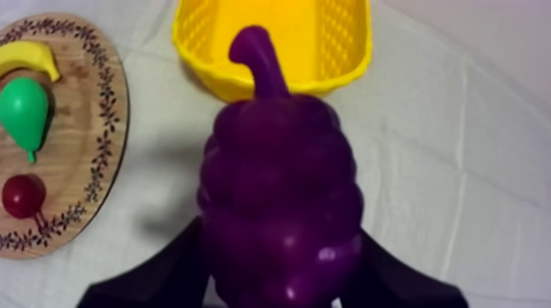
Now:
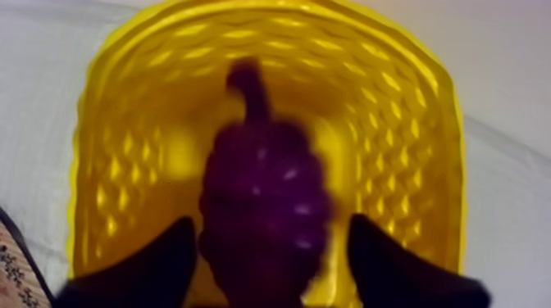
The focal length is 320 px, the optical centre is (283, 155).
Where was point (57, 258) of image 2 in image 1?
[133, 53]
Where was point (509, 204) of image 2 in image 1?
[432, 64]
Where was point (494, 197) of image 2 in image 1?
[418, 56]
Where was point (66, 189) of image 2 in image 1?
[148, 18]
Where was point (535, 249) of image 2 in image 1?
[464, 105]
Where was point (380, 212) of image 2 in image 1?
[328, 27]
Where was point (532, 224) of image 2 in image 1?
[458, 86]
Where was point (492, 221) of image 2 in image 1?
[418, 70]
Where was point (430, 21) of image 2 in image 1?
out of view
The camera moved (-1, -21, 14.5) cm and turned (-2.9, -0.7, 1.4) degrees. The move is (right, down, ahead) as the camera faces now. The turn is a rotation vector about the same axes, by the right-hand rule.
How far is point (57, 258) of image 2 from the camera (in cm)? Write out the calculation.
Same point in image 1: (133, 53)
Lens distortion: too large to triangulate
Estimated depth: about 18.3 cm
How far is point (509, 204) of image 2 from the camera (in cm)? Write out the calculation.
Same point in image 1: (432, 64)
Lens distortion: too large to triangulate
Estimated depth: about 26.3 cm
